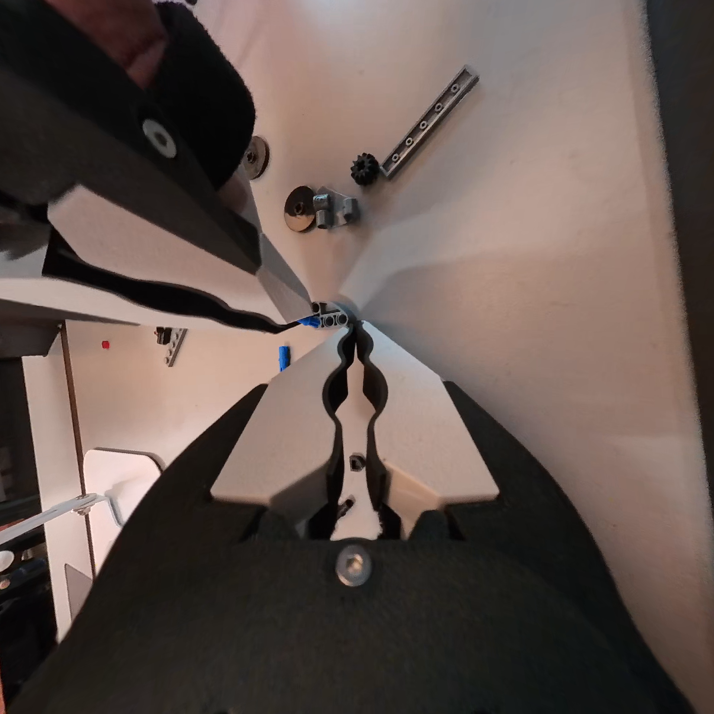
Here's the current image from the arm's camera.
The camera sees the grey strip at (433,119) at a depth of 12.8 centimetres.
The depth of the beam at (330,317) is 15.7 centimetres.
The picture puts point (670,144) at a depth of 9.2 centimetres.
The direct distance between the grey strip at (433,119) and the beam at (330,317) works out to 9.7 centimetres.
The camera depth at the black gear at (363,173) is 13.8 centimetres.
